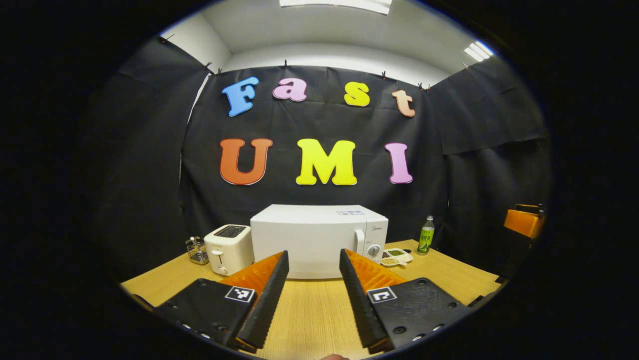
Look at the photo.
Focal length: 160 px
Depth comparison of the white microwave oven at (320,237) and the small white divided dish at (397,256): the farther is the small white divided dish.
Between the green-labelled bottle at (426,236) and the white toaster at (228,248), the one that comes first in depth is the white toaster.
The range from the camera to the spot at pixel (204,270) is 36.1 cm.
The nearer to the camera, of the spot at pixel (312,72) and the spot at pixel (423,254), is the spot at pixel (423,254).
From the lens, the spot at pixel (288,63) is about 85.3 cm away.
